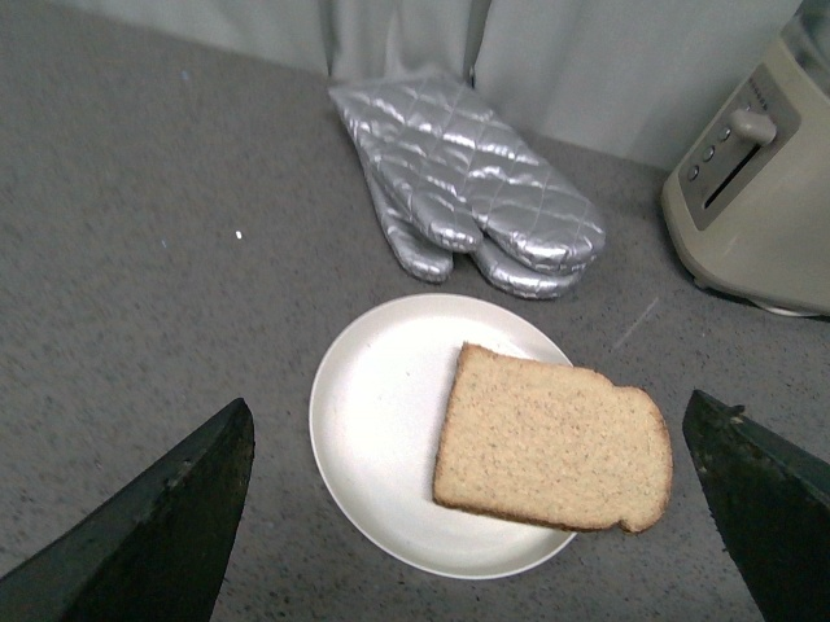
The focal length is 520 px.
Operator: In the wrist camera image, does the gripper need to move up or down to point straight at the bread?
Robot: down
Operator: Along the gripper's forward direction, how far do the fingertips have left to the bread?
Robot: around 6.2 inches
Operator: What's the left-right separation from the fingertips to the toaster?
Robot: right 9.8 inches
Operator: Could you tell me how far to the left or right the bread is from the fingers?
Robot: right 2.9 inches
